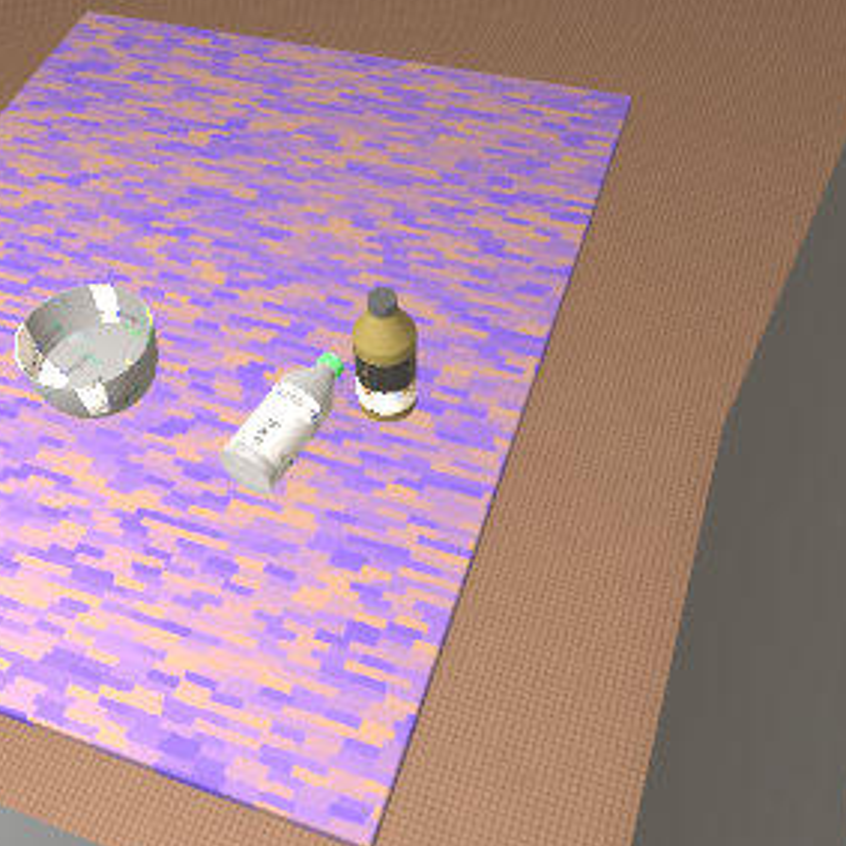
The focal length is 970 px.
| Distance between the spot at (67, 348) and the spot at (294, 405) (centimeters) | 32.2 |
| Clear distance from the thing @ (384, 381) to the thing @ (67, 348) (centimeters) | 23.1 |
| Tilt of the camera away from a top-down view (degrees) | 37 |
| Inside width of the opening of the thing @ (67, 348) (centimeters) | 15.2 |
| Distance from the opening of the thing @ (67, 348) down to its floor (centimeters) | 5.8 |
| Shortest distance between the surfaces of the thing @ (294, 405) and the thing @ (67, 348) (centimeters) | 14.1 |
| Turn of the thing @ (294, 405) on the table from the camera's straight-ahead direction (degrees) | 30 |
